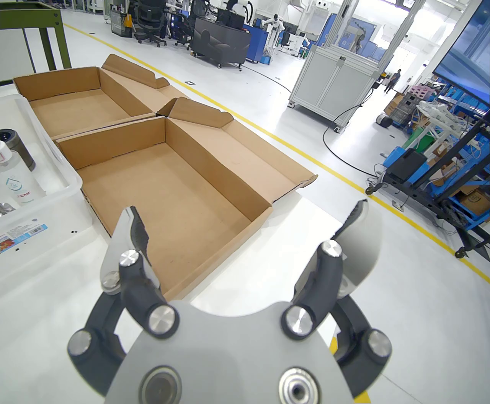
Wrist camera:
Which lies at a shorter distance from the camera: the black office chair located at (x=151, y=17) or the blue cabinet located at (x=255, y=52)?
the black office chair
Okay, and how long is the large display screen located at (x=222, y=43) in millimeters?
approx. 1075 mm
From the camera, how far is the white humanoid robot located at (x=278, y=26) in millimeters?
approx. 5135 mm
